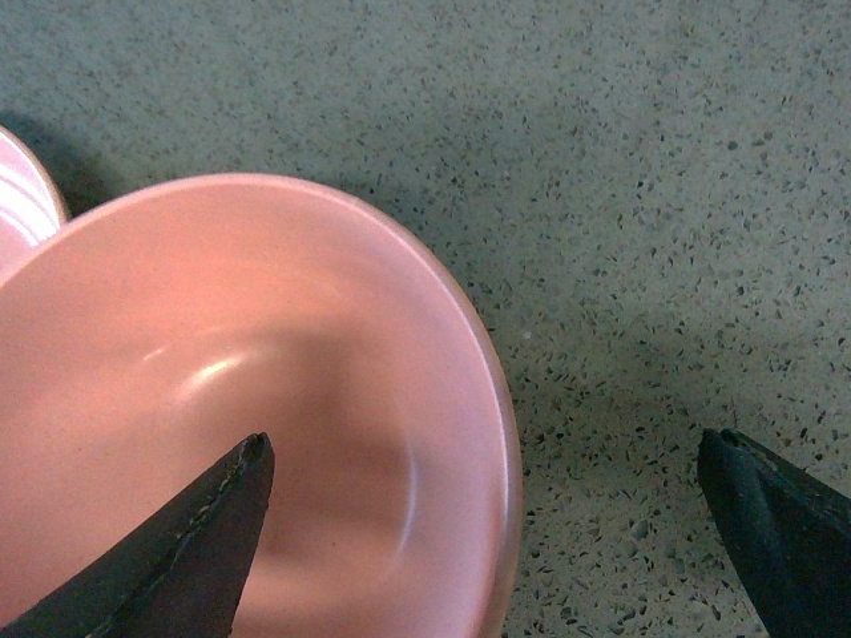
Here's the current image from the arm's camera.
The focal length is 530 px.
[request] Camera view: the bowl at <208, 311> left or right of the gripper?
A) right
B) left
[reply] B)
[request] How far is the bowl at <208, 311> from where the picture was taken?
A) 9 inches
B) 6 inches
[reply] B)
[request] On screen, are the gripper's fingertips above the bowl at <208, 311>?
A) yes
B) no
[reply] B)
